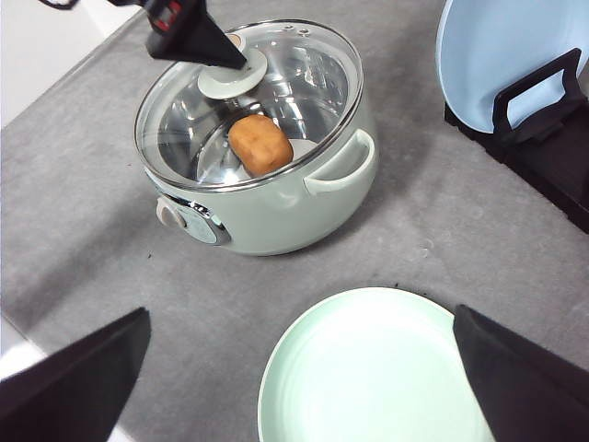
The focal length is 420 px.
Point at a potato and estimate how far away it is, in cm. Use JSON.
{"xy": [259, 142], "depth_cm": 44.0}
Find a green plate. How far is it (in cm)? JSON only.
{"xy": [366, 368], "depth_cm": 37.4}
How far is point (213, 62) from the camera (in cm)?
36.6
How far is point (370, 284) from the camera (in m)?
0.424
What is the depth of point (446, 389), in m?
0.349
